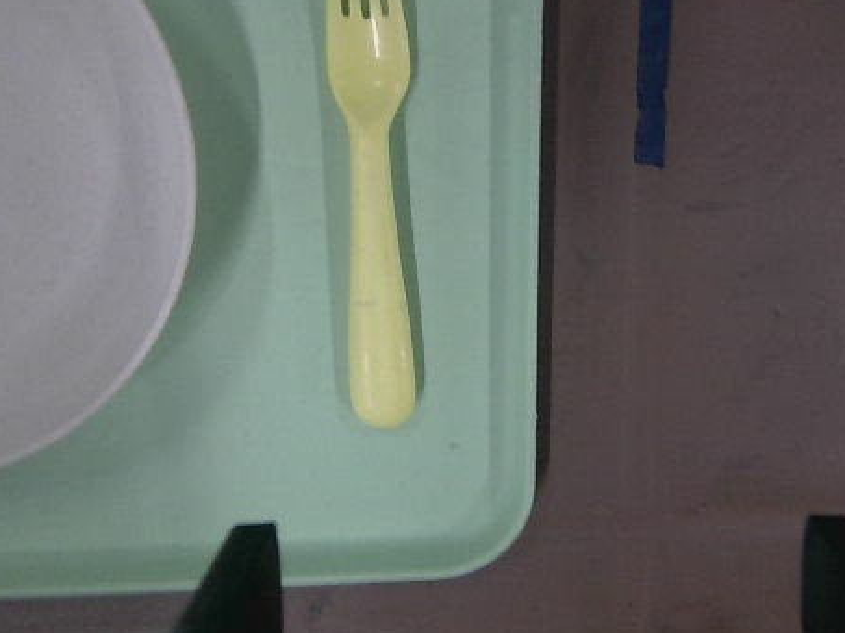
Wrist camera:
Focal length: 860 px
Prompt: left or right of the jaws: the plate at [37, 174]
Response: Easy: left.

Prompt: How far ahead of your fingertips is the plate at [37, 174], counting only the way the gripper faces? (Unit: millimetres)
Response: 114 millimetres from the fingertips.

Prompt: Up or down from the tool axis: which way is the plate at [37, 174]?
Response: Go up.

